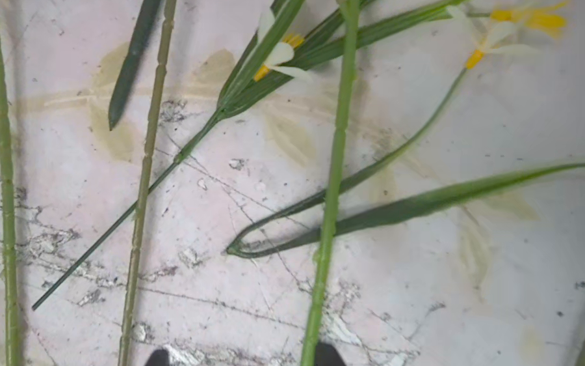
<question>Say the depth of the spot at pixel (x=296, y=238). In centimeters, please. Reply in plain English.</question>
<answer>The range from the camera to the spot at pixel (x=296, y=238) is 18.5 centimeters.</answer>
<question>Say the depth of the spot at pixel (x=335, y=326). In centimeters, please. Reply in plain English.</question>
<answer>The range from the camera to the spot at pixel (x=335, y=326) is 19.4 centimeters.</answer>
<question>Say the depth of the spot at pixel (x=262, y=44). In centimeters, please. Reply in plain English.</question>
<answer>The range from the camera to the spot at pixel (x=262, y=44) is 16.7 centimeters.</answer>
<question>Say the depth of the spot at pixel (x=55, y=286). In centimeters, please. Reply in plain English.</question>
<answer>The range from the camera to the spot at pixel (x=55, y=286) is 18.7 centimeters.</answer>
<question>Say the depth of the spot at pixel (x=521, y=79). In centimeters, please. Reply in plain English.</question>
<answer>The range from the camera to the spot at pixel (x=521, y=79) is 18.8 centimeters.</answer>
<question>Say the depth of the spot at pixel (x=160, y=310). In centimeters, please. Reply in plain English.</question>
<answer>The range from the camera to the spot at pixel (x=160, y=310) is 19.0 centimeters.</answer>
